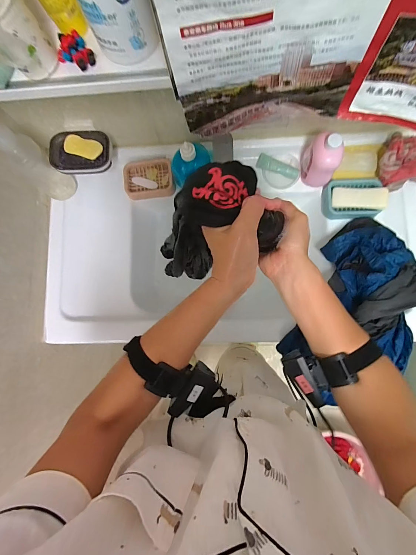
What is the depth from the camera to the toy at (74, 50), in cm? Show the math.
Edges: (58, 33), (95, 65)
Actual span parallel to the image plane ≈ 6.3 cm
Span in pixels = √((95 − 58)² + (65 − 33)²) = 49 px
Focal length ≈ 280 px
Depth = focal length × actual span ÷ span in pixels = 280 × 6.3 ÷ 49 = 36.0 cm
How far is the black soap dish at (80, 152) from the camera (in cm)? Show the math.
Edges: (48, 152), (112, 152)
Actual span parallel to the image plane ≈ 14.1 cm
Span in pixels = 112 − 48 = 64 px
Depth = focal length × actual span ÷ span in pixels = 280 × 14.1 ÷ 64 = 61.7 cm
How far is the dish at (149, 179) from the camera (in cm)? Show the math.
Edges: (123, 180), (173, 180)
Actual span parallel to the image plane ≈ 12.5 cm
Span in pixels = 173 − 123 = 50 px
Depth = focal length × actual span ÷ span in pixels = 280 × 12.5 ÷ 50 = 70.0 cm
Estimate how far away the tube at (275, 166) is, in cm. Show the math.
Edges: (257, 159), (298, 177)
Actual span parallel to the image plane ≈ 11.0 cm
Span in pixels = √((298 − 257)² + (177 − 159)²) = 45 px
Depth = focal length × actual span ÷ span in pixels = 280 × 11.0 ÷ 45 = 68.4 cm
